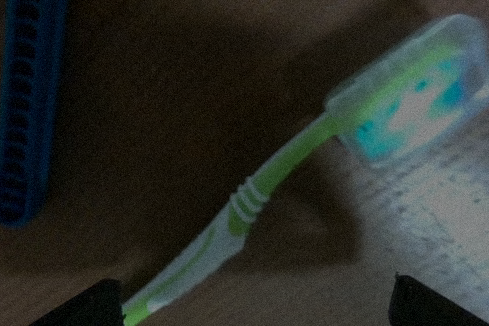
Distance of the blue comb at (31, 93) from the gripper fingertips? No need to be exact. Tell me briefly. Estimated at 77 mm.
